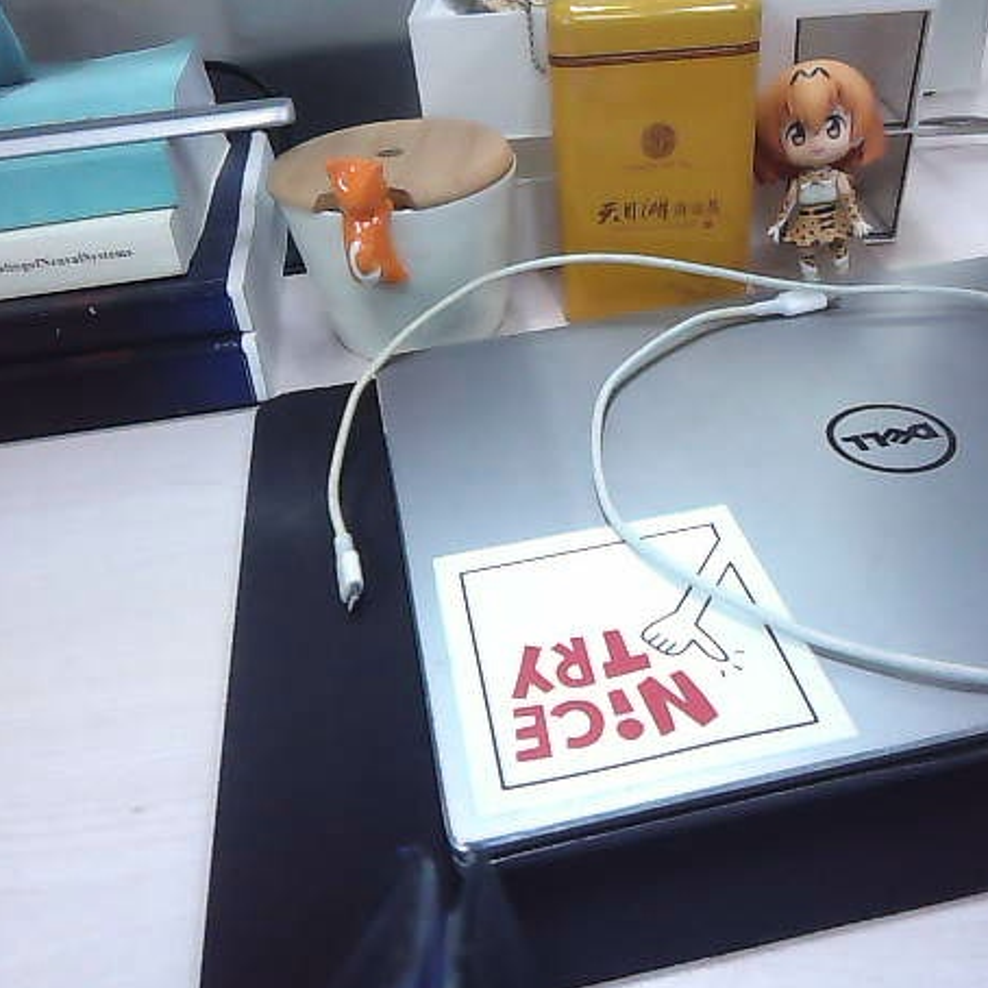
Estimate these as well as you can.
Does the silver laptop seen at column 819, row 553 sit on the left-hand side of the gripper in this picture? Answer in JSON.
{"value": false}
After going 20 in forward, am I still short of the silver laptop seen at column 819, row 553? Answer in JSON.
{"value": false}
